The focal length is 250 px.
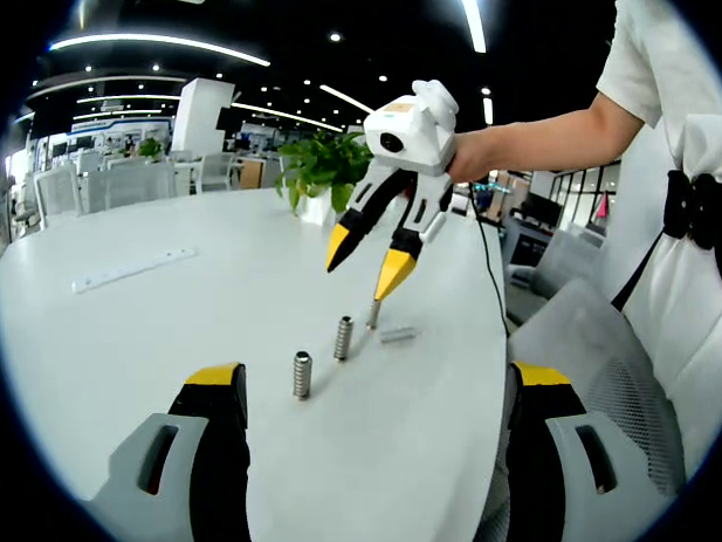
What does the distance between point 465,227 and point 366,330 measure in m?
1.130

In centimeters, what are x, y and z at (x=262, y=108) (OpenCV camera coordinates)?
(-271.0, -433.3, 522.7)

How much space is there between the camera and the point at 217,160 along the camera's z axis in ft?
8.294

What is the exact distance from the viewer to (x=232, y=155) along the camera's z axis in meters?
2.697

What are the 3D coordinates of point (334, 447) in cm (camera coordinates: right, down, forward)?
(-2.5, 15.3, 17.3)

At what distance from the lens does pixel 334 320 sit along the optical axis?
0.344m

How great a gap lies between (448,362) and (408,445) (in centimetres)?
14.1

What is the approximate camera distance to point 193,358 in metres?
0.216

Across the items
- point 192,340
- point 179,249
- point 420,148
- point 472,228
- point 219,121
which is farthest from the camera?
point 219,121

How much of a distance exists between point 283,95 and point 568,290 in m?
7.072

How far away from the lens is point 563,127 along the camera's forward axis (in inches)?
7.20

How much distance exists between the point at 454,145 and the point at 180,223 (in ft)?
2.286

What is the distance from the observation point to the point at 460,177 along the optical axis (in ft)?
0.761

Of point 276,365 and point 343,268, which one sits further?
point 343,268

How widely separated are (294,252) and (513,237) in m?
2.729

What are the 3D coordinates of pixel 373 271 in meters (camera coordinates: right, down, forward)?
(0.027, 0.000, 0.520)

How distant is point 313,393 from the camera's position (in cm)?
22.4

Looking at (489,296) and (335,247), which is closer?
(335,247)

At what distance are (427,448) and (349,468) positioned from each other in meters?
0.075

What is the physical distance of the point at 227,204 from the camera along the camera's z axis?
0.808 m

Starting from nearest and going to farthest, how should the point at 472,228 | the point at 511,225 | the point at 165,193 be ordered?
the point at 165,193 < the point at 472,228 < the point at 511,225

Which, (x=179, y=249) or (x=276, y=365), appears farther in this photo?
(x=179, y=249)

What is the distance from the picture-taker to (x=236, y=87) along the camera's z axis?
442.8 cm
